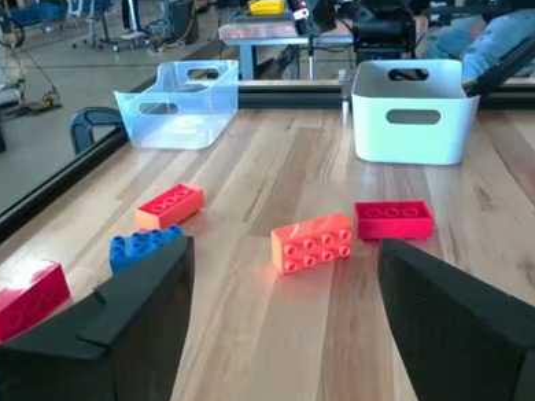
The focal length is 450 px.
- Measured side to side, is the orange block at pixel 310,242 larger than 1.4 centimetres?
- Yes
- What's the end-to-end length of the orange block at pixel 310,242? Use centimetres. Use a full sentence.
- Measured along its longest side, the orange block at pixel 310,242 is about 6.6 centimetres.
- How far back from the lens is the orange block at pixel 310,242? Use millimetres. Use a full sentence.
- In camera coordinates, the orange block at pixel 310,242 has a depth of 357 millimetres.
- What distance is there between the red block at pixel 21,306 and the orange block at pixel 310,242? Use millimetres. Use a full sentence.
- The actual distance between the red block at pixel 21,306 and the orange block at pixel 310,242 is close to 218 millimetres.
